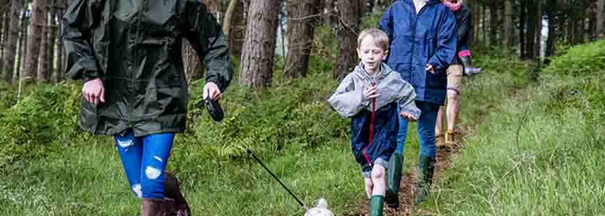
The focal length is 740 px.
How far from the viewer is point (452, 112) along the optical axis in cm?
897

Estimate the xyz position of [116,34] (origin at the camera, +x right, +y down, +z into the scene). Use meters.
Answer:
(-1.06, -0.42, 4.17)

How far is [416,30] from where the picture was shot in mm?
6472

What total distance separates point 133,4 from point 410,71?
3005mm

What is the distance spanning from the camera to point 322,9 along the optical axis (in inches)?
905

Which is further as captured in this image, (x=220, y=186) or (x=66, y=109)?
(x=66, y=109)

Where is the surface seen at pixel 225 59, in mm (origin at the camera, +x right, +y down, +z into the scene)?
(-457, -286, 4383)

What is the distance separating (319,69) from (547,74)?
5320 mm

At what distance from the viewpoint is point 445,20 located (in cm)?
641

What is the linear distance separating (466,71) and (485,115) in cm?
293

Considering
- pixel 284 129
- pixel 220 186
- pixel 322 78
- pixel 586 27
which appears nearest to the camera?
pixel 220 186

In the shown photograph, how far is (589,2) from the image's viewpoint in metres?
37.8

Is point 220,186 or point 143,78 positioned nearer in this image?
point 143,78

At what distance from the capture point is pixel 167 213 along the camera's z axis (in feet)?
14.1

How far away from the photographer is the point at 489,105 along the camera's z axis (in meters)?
13.1

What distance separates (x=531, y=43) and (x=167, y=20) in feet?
101

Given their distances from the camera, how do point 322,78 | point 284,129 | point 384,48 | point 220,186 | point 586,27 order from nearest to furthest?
point 384,48
point 220,186
point 284,129
point 322,78
point 586,27

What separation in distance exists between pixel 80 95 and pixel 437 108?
5645 mm

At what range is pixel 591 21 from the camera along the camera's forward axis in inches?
1533

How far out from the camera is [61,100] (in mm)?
10427

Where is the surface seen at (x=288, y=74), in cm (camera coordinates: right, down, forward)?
(-27, -67, 1452)

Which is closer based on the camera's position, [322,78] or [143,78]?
[143,78]

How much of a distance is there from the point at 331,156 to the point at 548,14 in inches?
1166
